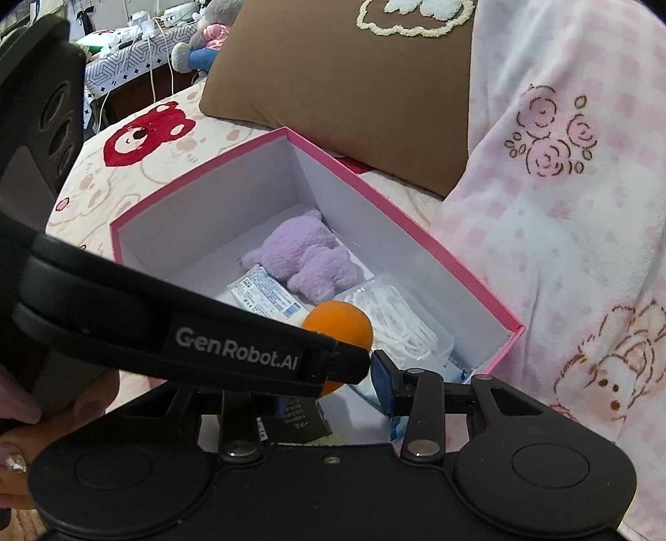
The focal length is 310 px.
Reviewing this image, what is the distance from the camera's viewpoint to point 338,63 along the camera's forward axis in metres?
0.274

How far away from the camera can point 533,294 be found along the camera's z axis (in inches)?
6.35

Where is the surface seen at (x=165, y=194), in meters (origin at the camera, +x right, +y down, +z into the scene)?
(-0.137, -0.078, 0.224)

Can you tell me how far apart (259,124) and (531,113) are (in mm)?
396

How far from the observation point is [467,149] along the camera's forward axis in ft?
0.760

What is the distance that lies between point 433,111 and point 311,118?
156 millimetres

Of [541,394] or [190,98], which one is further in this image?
[190,98]

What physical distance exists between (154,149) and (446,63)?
45.6cm

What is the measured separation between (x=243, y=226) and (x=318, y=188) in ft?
0.272

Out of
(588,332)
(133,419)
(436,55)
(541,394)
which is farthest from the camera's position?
(436,55)

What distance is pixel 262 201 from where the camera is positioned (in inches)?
11.14

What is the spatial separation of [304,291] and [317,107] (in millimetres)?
223

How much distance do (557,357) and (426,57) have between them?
0.854 feet

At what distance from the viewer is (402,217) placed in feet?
0.610

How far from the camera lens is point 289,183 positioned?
28.4cm

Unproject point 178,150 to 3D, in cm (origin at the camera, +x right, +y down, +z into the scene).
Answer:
(-24.0, -21.7, 41.3)

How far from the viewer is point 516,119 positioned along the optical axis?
0.153 m

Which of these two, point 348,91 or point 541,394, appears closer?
point 541,394

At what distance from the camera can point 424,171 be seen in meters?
0.280

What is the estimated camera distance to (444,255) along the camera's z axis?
0.563ft

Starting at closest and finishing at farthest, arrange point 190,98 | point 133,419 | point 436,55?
point 133,419, point 436,55, point 190,98

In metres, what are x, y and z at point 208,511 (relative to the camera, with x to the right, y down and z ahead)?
(-0.019, 0.034, 0.036)

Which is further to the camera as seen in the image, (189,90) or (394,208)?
(189,90)
